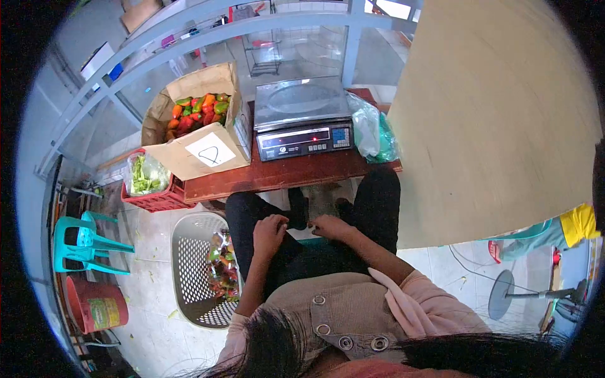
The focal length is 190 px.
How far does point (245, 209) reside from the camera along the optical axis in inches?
24.49

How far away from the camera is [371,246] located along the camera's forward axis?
441 millimetres

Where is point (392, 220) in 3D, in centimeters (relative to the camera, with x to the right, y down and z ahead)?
(24.9, 10.6, 54.8)

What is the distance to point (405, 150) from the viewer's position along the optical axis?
654 millimetres

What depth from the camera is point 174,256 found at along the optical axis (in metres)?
0.597

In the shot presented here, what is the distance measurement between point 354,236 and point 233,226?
0.359m

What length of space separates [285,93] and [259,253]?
1.859 ft

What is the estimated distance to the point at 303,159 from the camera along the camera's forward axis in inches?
27.33

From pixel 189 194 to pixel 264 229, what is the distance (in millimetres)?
385

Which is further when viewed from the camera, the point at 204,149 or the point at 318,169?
the point at 318,169

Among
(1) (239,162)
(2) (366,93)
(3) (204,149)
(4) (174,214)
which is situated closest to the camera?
(3) (204,149)

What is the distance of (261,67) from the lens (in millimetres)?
3213

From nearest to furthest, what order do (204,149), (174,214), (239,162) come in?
(204,149)
(239,162)
(174,214)

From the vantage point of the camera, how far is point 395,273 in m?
0.375

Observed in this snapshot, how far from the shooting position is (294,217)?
0.965 m

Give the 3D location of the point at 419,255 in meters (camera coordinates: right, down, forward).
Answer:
(0.657, 0.428, 0.989)

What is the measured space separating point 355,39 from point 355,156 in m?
0.479

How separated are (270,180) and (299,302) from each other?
1.558ft

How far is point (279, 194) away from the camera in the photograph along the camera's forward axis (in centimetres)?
106.0

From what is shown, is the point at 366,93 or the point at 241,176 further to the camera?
the point at 366,93

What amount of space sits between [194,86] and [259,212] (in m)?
0.587

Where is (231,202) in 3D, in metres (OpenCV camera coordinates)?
(-0.261, 0.055, 0.600)
